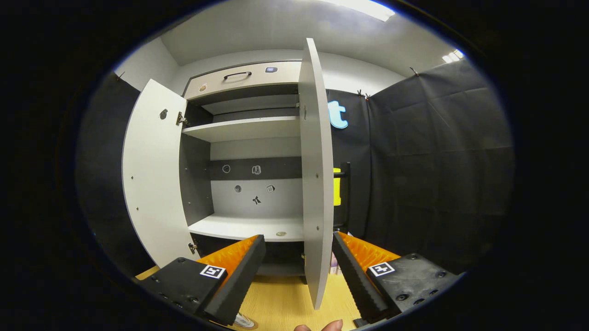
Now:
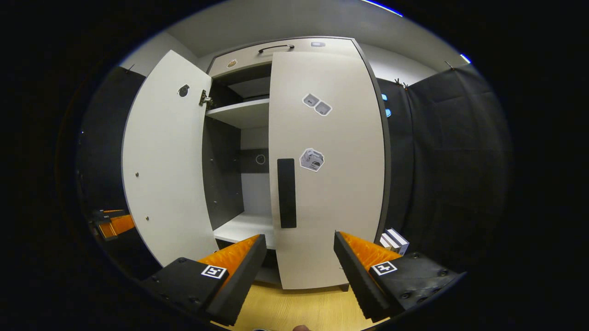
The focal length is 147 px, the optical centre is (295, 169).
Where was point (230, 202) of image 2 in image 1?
[201, 204]
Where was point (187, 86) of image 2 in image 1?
[166, 110]
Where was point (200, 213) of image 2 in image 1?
[178, 212]
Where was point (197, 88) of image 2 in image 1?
[174, 110]
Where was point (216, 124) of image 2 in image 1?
[190, 139]
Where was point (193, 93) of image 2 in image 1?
[170, 115]
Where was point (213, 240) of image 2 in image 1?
[188, 233]
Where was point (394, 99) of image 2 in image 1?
[354, 110]
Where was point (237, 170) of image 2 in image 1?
[207, 178]
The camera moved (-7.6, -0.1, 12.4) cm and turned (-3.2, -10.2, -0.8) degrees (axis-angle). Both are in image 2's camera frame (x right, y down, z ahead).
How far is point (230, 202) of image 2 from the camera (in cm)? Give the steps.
In image 1: (201, 204)
Lens distortion: too large to triangulate
Depth by eye ≈ 53.6 cm
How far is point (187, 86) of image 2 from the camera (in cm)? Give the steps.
In image 1: (166, 110)
Lens distortion: too large to triangulate
Depth by eye ≈ 25.2 cm
